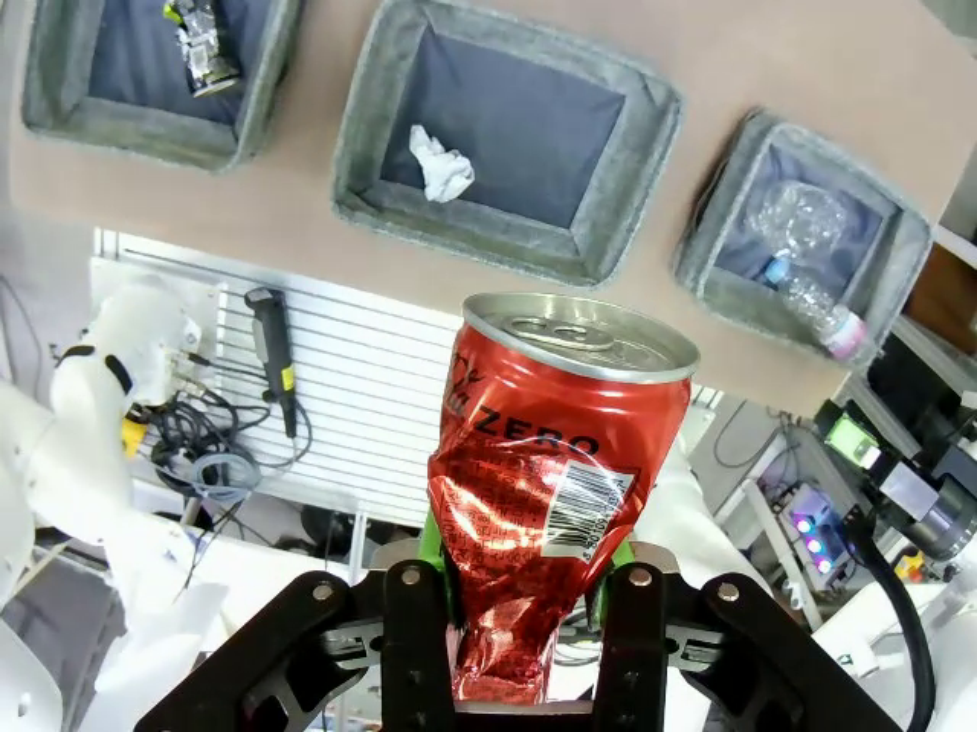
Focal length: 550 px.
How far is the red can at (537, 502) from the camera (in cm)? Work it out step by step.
Physical span ≈ 4.5 cm
Endpoints: (427, 477), (634, 525)
Apparent span = √((634 - 427)² + (525 - 477)²) = 212 px
Distance from the camera = focal length × physical span / apparent span = 550 × 4.5 / 212 = 11.7 cm
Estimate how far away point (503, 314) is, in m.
0.127
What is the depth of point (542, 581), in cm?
11.2
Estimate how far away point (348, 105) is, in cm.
44.0
